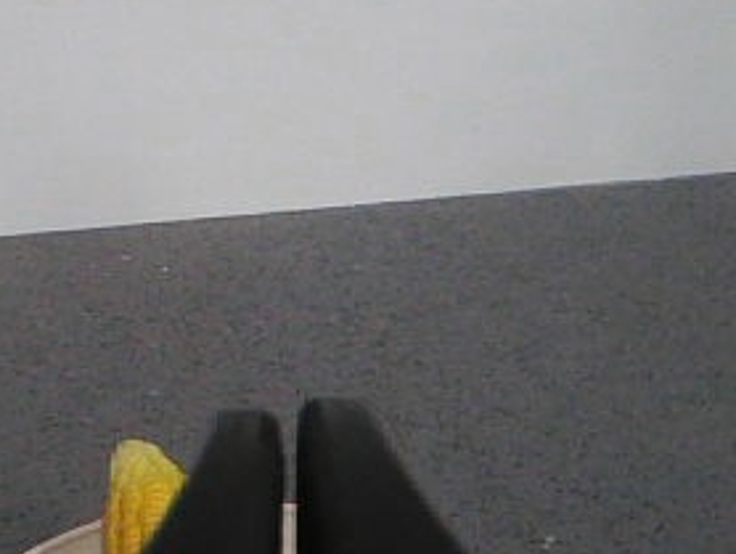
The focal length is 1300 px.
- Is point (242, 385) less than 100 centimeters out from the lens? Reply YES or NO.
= YES
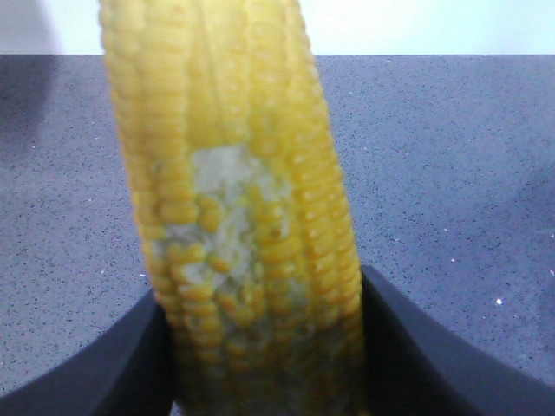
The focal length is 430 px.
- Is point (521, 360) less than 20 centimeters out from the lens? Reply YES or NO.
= NO
